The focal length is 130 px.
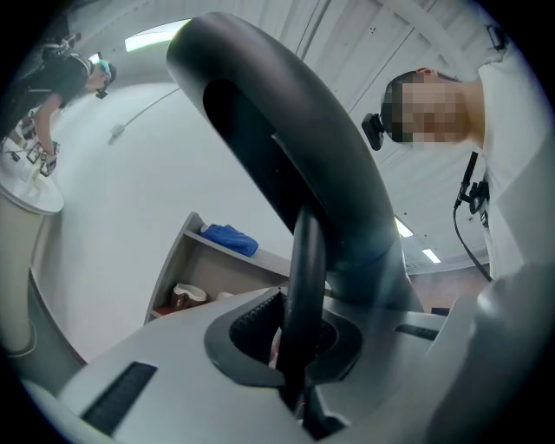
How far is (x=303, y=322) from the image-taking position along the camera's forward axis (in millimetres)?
58

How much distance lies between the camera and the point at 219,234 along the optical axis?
35.0cm

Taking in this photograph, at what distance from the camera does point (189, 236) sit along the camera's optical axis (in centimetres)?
29.8

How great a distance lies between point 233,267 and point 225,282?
56 mm

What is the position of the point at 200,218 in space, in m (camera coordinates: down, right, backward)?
(-0.012, -0.227, -0.359)

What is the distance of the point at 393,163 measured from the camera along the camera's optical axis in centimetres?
125.0

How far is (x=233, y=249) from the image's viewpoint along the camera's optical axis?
1.105 feet

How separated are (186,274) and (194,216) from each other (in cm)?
19.2

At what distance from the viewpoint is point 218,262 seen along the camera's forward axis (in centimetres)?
39.9

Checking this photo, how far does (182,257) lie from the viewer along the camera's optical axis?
0.318 meters

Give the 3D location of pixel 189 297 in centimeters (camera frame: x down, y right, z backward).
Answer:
(19.3, -22.5, -27.4)

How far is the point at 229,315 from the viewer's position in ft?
0.206

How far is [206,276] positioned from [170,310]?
0.491 feet

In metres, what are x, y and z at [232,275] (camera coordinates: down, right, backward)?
(0.171, -0.144, -0.401)

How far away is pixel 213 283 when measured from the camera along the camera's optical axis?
374 millimetres
